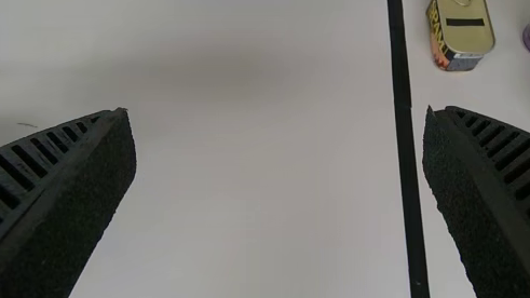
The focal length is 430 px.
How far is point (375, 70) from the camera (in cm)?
49.0
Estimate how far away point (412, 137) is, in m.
0.46
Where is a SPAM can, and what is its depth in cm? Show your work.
Location: (461, 28)
Edge pixels: (429, 29), (489, 19)
Size in the image = sqrt((489 - 429)^2 + (29 - 19)^2) = 61 px
True size ≈ 6.5 cm
Distance from the camera = focal length * true size / size in the image = 430 * 6.5 / 61 = 45.8 cm
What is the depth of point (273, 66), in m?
0.49
